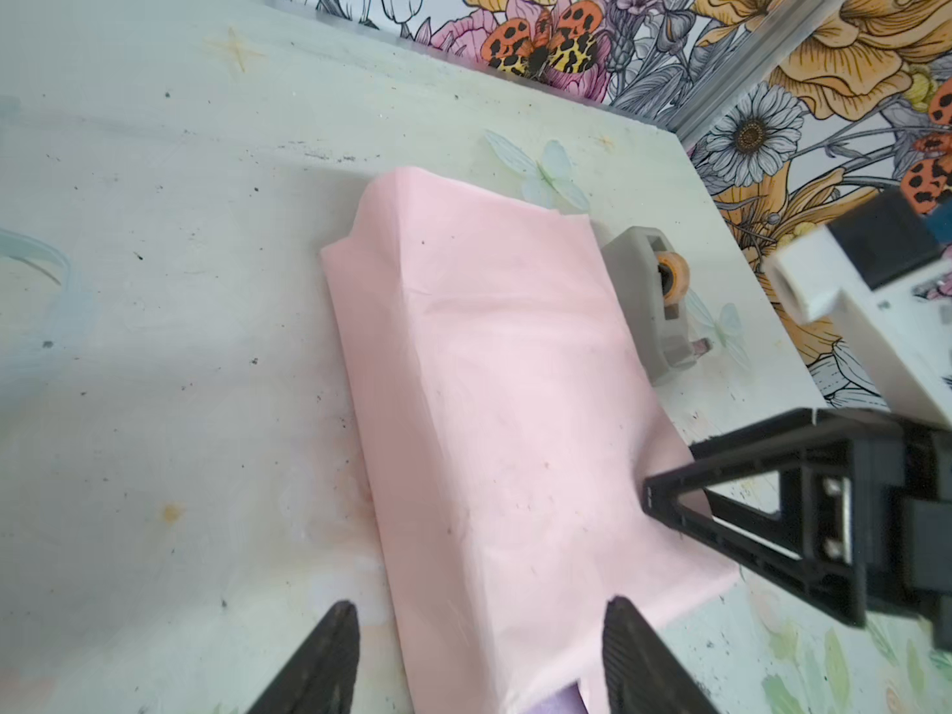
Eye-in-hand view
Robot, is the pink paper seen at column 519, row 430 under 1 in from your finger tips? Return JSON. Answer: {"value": false}
